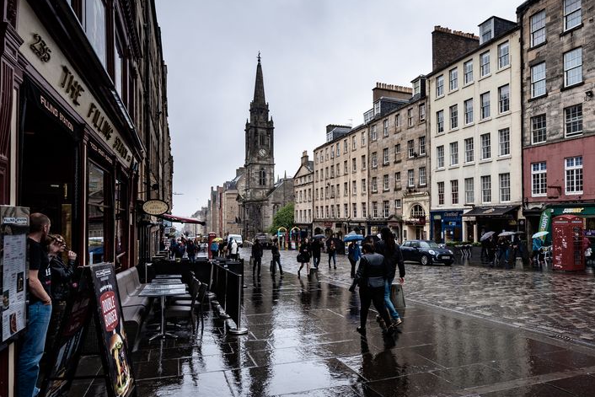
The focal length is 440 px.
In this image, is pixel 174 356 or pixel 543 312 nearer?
pixel 174 356

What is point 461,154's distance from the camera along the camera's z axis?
33.5 metres

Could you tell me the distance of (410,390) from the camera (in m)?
4.83

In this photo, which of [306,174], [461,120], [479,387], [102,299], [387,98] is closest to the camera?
[102,299]

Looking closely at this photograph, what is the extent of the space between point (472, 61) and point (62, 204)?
106 feet

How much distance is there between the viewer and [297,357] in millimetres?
6211

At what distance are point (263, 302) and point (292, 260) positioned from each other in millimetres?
19139

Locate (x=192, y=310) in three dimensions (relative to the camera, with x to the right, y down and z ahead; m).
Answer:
(-1.80, 1.94, 7.59)

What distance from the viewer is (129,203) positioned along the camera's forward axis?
41.8ft

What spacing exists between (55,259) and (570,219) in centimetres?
2022

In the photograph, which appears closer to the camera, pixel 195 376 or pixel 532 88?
pixel 195 376

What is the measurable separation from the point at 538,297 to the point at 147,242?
1548 centimetres

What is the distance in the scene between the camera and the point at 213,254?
91.0ft

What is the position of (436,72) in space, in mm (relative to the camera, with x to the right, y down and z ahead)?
(11372, -10197, 35977)

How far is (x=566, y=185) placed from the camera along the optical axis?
25.5m

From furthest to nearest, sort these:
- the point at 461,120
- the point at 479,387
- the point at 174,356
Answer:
the point at 461,120
the point at 174,356
the point at 479,387

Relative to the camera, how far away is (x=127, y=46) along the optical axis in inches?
475

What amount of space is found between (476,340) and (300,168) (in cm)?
6683

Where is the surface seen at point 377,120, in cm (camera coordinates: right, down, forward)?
(829, -802, 4555)

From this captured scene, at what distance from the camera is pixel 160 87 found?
33.7 metres

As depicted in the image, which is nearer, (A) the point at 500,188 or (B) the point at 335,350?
(B) the point at 335,350

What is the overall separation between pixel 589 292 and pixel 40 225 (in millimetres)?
13624

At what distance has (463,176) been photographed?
33271 millimetres
